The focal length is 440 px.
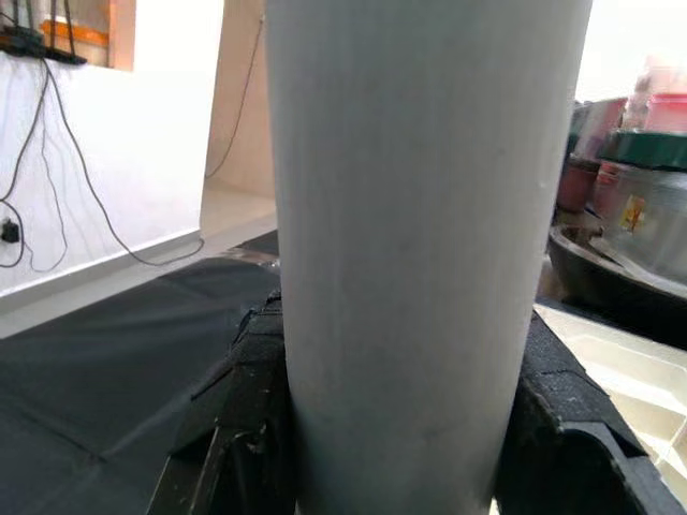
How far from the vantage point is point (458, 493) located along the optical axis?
0.063 metres

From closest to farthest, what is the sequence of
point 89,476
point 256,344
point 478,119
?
point 478,119, point 256,344, point 89,476

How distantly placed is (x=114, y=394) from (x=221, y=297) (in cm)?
18.0

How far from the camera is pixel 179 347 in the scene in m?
0.395

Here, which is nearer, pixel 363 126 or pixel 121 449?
pixel 363 126

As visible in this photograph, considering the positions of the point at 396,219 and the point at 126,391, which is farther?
the point at 126,391

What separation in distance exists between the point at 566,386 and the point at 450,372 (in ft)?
0.069

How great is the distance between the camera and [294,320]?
5.9cm

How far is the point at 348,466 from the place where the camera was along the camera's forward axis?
6.2 cm

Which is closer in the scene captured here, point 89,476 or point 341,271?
point 341,271

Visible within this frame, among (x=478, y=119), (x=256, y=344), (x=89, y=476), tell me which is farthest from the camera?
(x=89, y=476)

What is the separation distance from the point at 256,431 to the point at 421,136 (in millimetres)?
43

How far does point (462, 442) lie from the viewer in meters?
0.059

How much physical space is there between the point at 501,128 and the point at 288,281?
0.033m

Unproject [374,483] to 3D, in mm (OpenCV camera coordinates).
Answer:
(4, 33, 61)

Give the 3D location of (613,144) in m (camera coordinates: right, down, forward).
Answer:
(0.466, -0.185, 0.748)

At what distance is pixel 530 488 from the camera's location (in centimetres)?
6.3

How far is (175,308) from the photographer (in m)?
0.453

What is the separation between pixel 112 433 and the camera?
0.964 feet

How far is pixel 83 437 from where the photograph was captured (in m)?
0.286

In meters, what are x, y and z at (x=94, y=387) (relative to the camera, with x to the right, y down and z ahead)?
(-0.187, 0.103, 0.328)

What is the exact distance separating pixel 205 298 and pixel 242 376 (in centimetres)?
44.0

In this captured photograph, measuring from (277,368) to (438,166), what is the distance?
0.039 metres
